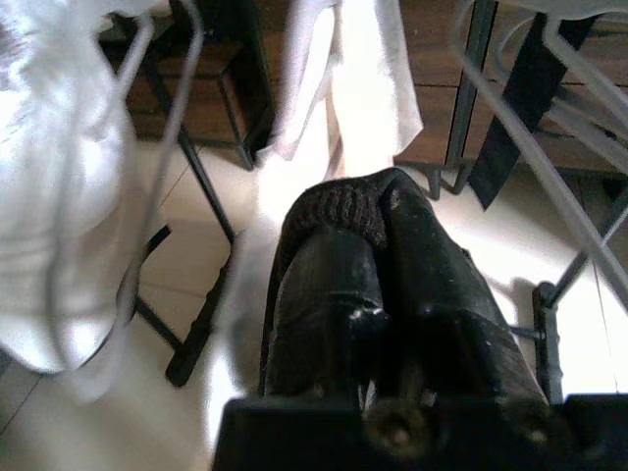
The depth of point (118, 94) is 0.42 metres.
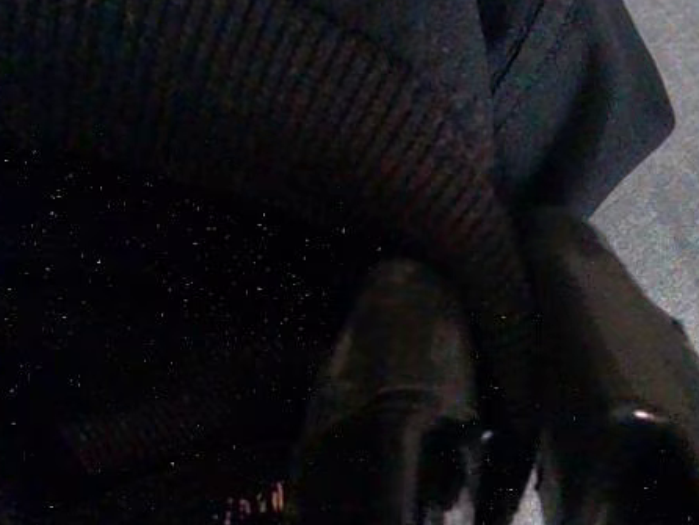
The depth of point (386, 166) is 0.07 metres.
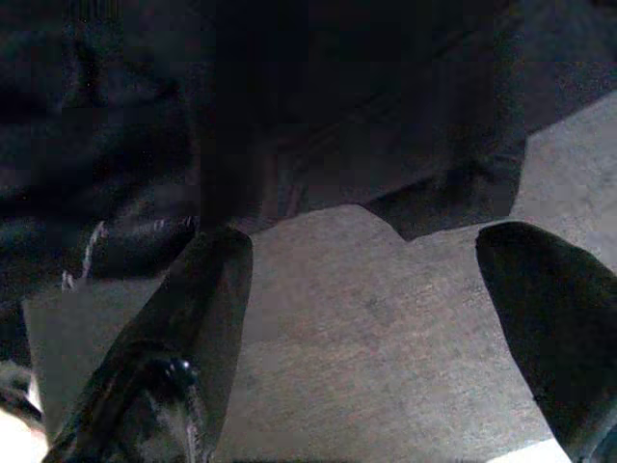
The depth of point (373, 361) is 0.19 metres.
